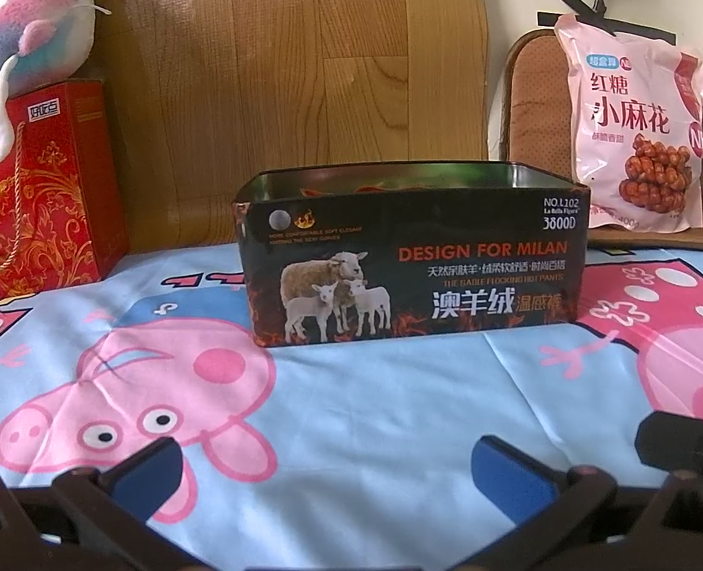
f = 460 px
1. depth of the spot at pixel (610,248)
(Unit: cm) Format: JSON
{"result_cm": 39.4}
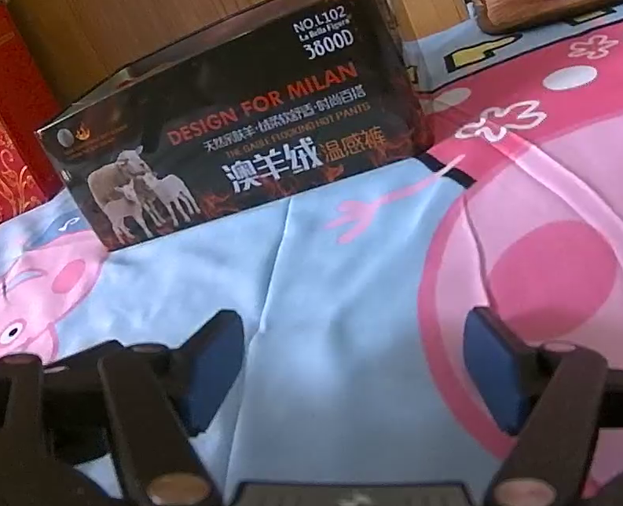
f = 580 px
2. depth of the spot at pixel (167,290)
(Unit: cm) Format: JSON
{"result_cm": 26.1}
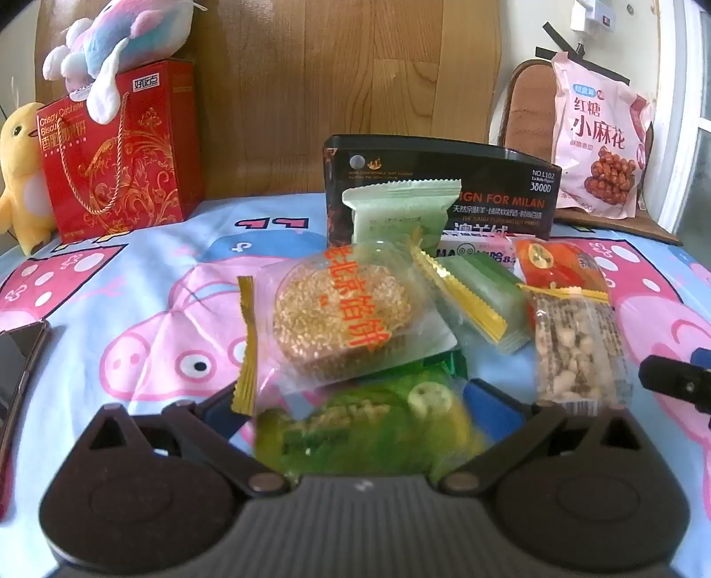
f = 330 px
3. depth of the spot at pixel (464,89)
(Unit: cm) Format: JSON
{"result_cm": 37.5}
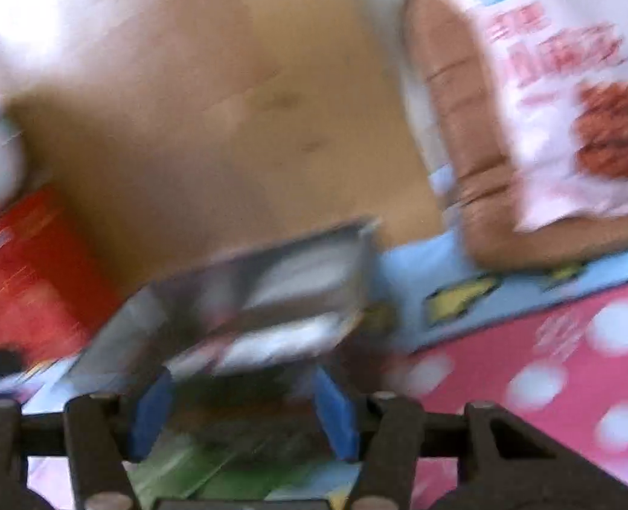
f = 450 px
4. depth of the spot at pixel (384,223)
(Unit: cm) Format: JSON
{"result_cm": 42.5}
